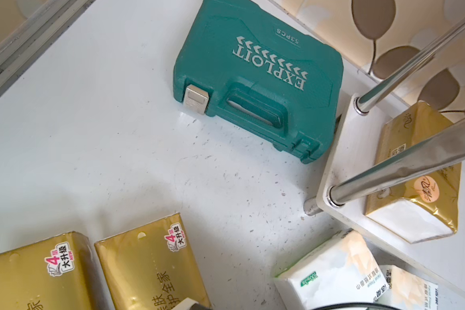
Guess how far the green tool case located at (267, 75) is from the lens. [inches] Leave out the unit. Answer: 15.2
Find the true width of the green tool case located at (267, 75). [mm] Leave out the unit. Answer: 237
